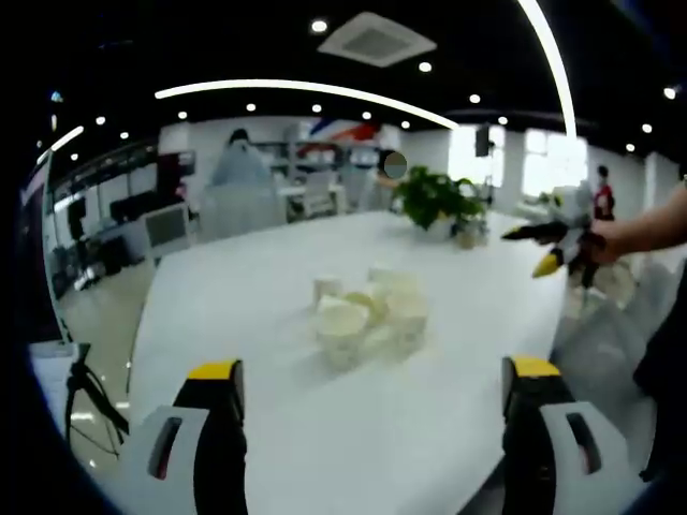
From where the picture was taken, point x=264, y=230 is about 107.3 centimeters away.
Of the two, point x=348, y=131 and point x=305, y=436, the farther is point x=348, y=131.
Point x=319, y=409 lies at roughly 25.5 centimeters from the camera.
The range from the camera to point x=193, y=302 is 45.4 centimeters.
Relative to the camera, point x=481, y=423 sits at a depth of 22.2 centimeters.
The range from the camera to point x=464, y=430 is 21.7 centimeters.
Taking depth into account, point x=319, y=409 and point x=193, y=302 are 43.9 centimeters apart.
The actual distance between point x=348, y=131 and point x=481, y=423 is close to 625.9 centimeters.
